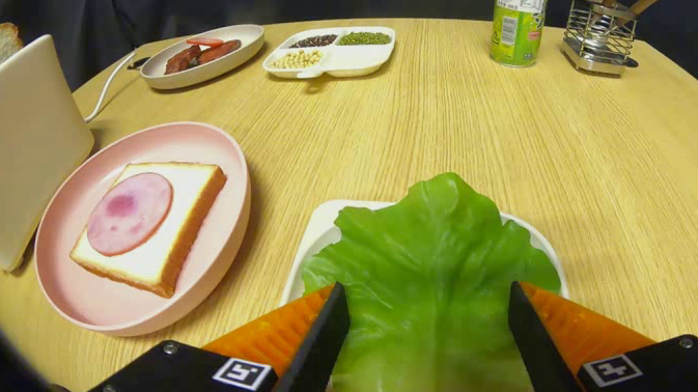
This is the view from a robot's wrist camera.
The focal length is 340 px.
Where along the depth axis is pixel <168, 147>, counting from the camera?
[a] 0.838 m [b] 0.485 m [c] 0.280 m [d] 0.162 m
[c]

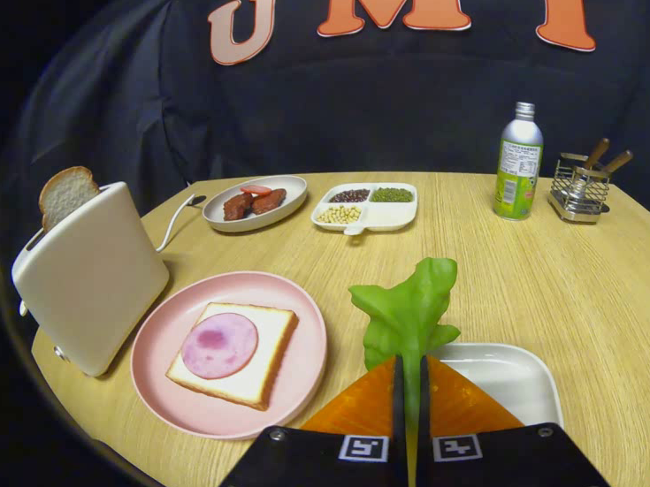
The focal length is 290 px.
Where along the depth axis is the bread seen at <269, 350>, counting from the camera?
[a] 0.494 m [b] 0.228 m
[b]

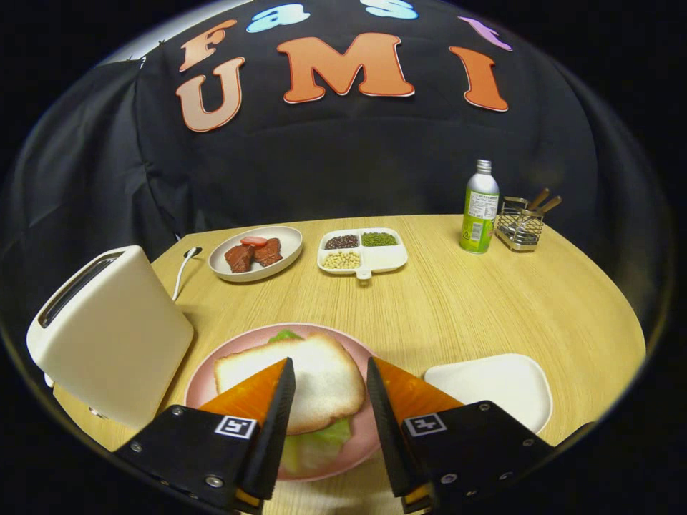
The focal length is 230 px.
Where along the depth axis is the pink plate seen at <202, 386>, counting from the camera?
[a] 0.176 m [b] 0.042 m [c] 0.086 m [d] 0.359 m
[a]

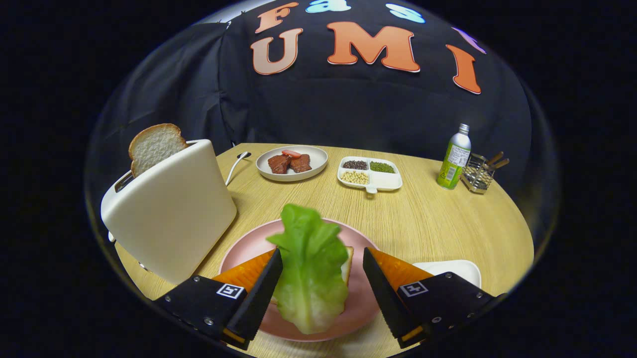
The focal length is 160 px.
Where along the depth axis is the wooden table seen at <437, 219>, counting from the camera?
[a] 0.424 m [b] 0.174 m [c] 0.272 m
[c]

